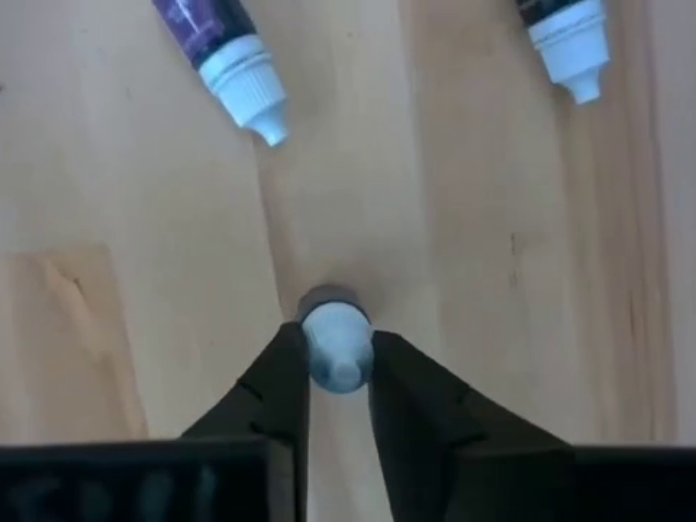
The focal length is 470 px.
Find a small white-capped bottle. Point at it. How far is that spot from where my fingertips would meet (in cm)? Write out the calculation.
Where the fingertips would meet: at (344, 347), depth: about 11.0 cm
Small white-capped bottle: at (212, 26), depth: about 10.8 cm
Forward = object depth - fingertip depth = 10.8 - 11.0 = -0.2 cm
Right of the fingertips: about -3.1 cm
Down from the fingertips: about -7.5 cm
Total distance = sqrt(forward^2 + right^2 + down^2) = sqrt((-0.2)^2 + (-3.1)^2 + (-7.5)^2) = 8.1 cm
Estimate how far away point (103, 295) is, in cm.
12.8
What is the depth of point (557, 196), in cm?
14.0
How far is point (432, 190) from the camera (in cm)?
13.5
